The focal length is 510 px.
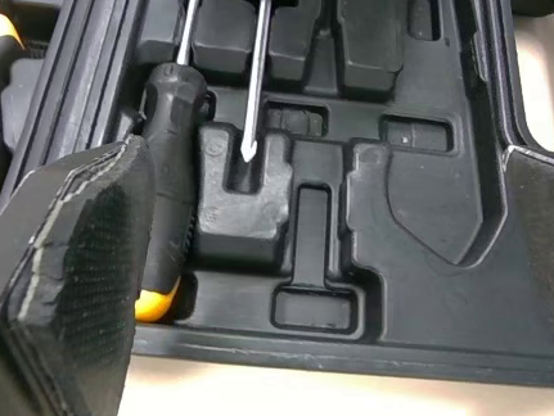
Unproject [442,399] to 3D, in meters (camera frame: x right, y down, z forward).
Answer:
(0.052, 0.060, 0.158)

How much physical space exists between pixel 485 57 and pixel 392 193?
6.8 cm

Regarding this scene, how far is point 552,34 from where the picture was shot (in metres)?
0.207

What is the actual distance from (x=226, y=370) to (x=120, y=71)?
4.11 inches

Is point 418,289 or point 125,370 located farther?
point 418,289

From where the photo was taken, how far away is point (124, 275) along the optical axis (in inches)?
3.18

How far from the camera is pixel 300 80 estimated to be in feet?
0.608

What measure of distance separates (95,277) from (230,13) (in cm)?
14.9

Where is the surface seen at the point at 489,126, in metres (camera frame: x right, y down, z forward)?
(0.077, -0.030, 0.179)

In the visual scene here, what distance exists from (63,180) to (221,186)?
92 mm

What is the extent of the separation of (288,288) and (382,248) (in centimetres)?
3.3

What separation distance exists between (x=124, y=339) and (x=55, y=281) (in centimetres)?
2.5

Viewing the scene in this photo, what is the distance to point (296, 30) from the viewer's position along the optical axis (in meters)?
0.187

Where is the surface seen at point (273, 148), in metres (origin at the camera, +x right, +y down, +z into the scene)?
(-0.001, -0.020, 0.171)

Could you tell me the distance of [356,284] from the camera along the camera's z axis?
162mm

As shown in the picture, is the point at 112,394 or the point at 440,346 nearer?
the point at 112,394

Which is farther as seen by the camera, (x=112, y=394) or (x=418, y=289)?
(x=418, y=289)

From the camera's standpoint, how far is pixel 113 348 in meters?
0.076

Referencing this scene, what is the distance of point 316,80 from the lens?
0.622 feet

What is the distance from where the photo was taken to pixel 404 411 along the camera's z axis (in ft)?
0.515

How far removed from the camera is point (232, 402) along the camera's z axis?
15.8 centimetres
